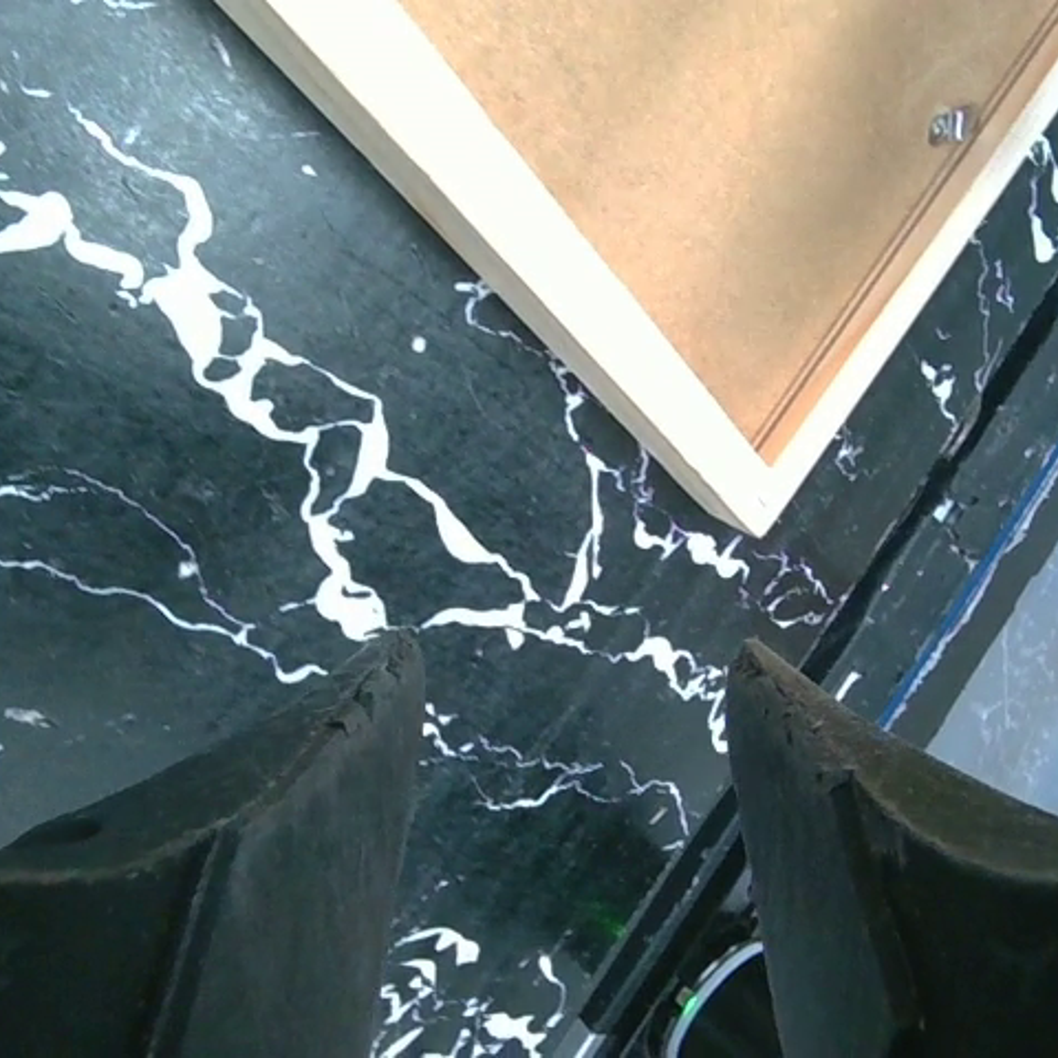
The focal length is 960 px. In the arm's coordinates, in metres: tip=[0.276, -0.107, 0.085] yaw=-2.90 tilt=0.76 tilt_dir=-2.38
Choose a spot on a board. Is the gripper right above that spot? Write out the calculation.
Board: pixel (708, 175)
Spot straight below the gripper: (361, 496)
Offset right in the image ≈ 0.083 m
Offset up in the image ≈ 0.055 m
Image right, in the arm's axes = (cos(yaw), sin(yaw)) = (cos(-2.90), sin(-2.90)) = (-0.971, -0.239)
Image up, in the arm's axes = (-sin(yaw), cos(yaw)) = (0.239, -0.971)
Move = offset right * image right + offset up * image up = 0.083 * (-0.971, -0.239) + 0.055 * (0.239, -0.971) = (-0.067, -0.073) m
Target = tip + move = (0.276, -0.107) + (-0.067, -0.073) = (0.209, -0.180) m
Distance to move = sqrt((-0.067)^2 + (-0.073)^2) = 0.099 m
Lined up (within 0.02 m)? 0.099 >= 0.02, so no
